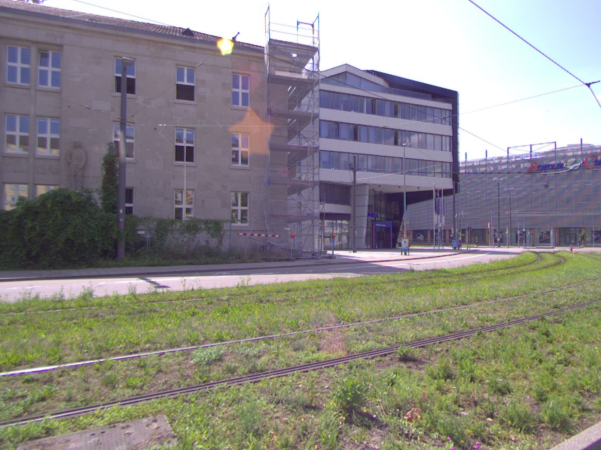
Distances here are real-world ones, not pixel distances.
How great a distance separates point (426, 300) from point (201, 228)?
13.5m

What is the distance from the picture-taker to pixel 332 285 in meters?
11.5

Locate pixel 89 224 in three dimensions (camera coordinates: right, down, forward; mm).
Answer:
(-8922, -25, 16676)

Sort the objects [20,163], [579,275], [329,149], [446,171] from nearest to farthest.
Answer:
[579,275]
[20,163]
[329,149]
[446,171]

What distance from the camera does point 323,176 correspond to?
1918 inches

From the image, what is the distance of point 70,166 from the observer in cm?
2075

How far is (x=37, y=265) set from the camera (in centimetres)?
1565

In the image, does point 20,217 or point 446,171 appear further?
point 446,171

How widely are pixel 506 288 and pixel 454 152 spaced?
49.5m

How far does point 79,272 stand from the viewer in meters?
14.4

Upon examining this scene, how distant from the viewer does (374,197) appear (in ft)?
206

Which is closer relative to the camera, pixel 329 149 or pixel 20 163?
pixel 20 163

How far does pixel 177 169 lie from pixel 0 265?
9906mm

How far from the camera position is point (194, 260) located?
18.5 meters

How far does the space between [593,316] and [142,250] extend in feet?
54.9

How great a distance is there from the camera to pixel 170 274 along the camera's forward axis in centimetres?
1471

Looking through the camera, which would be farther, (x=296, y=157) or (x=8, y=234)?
(x=296, y=157)

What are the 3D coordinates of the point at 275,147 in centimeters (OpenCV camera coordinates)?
(-153, -444, 2350)

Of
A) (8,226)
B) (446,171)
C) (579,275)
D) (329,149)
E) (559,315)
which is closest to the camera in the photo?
(559,315)

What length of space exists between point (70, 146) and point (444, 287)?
20.1m

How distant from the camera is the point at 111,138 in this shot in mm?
21857

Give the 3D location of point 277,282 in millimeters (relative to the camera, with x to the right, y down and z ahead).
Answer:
(-679, 1632, 11650)

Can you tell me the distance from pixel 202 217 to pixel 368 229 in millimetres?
37631
